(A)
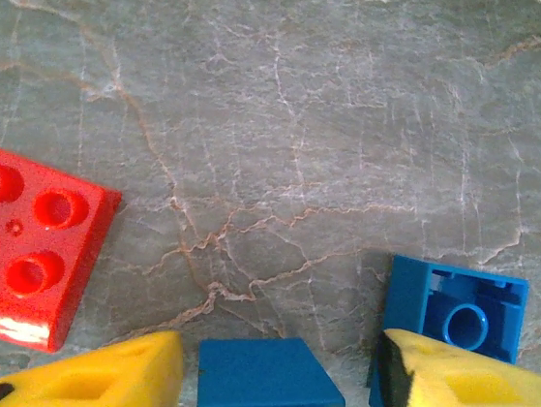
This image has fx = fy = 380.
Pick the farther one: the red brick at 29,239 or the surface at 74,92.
The surface at 74,92
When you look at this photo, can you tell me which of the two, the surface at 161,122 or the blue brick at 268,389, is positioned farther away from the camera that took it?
The surface at 161,122
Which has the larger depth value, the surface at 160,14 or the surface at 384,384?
The surface at 160,14
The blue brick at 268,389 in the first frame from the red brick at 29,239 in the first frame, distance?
6.4 cm
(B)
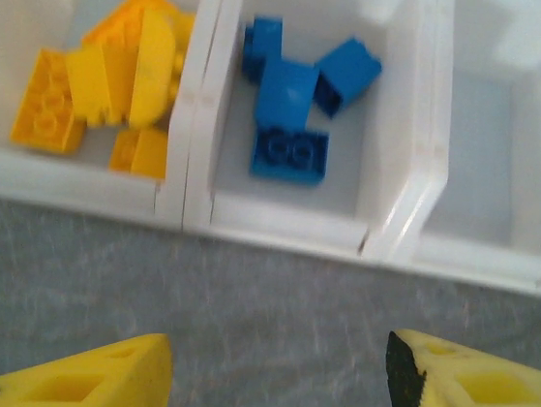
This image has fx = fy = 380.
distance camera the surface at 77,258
23.5 cm
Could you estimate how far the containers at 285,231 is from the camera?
21.8 cm
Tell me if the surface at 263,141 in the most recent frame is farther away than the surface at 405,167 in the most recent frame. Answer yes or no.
Yes
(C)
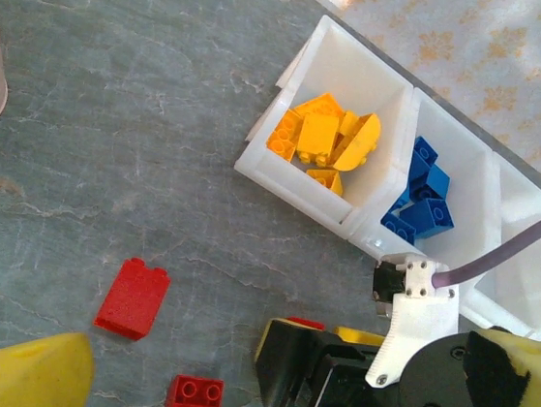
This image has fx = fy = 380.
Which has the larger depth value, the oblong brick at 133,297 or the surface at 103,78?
The surface at 103,78
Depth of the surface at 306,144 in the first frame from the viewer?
11.8 cm
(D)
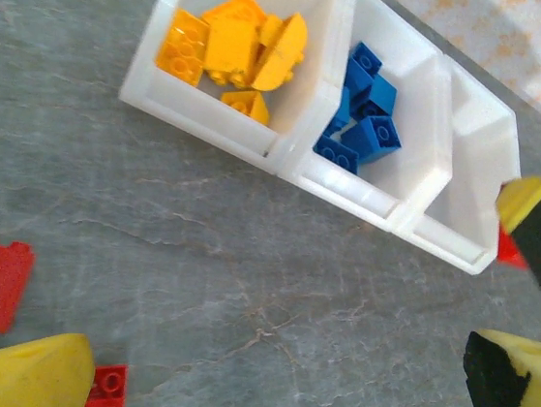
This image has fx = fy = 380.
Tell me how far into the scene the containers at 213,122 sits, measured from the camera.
25.9 cm
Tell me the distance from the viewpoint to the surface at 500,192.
23.2 cm
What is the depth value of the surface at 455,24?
57.3 cm
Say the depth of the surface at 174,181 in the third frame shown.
31.3 cm
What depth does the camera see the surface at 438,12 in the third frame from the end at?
22.1 cm
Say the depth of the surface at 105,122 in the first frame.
10.9 cm
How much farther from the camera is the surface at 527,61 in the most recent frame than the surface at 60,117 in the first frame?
50.8 cm
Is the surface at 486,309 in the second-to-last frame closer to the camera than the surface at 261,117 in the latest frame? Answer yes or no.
No
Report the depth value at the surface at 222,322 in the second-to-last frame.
28.4 cm
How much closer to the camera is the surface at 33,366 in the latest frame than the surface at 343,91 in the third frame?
35.0 cm
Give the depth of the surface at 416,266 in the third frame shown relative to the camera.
21.3 cm
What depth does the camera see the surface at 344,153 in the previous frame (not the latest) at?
35.4 cm
